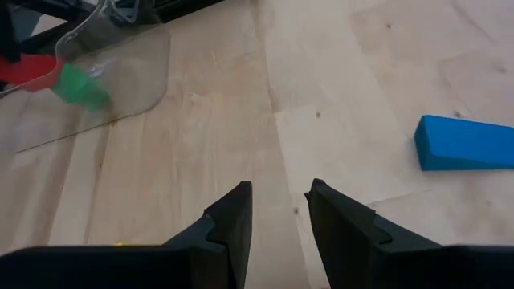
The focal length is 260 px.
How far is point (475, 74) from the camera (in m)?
0.201
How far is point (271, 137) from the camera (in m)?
0.227
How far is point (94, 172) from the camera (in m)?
0.270
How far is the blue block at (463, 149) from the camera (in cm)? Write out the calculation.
Actual span: about 3.2 cm
Opposite edges: (463, 120), (463, 169)
Span in the image = 169 - 120 = 49 px
Distance = focal length * actual span / span in the image = 260 * 3.2 / 49 = 17.0 cm
